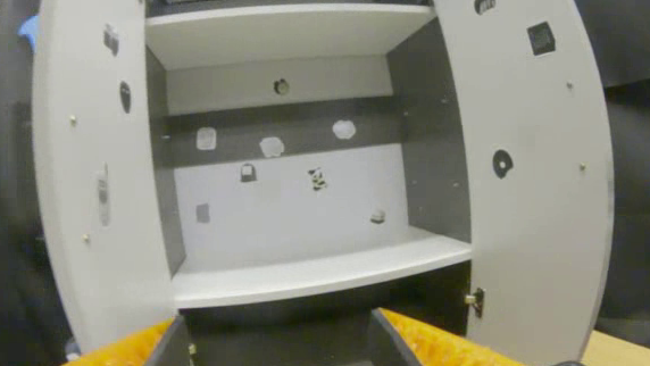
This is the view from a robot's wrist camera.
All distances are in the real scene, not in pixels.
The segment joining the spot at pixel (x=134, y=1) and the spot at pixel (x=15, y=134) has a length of 68.1 centimeters.
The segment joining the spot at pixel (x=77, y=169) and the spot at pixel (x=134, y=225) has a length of 13.0 centimeters.
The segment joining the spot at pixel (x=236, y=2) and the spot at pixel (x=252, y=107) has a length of 26.3 centimeters.
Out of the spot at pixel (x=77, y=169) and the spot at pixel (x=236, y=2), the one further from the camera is the spot at pixel (x=236, y=2).
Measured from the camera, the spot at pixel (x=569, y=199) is 33.0 centimeters away.
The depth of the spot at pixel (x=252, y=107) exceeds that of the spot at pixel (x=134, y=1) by 33.7 centimeters.
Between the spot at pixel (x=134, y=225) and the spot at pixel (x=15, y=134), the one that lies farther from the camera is the spot at pixel (x=15, y=134).
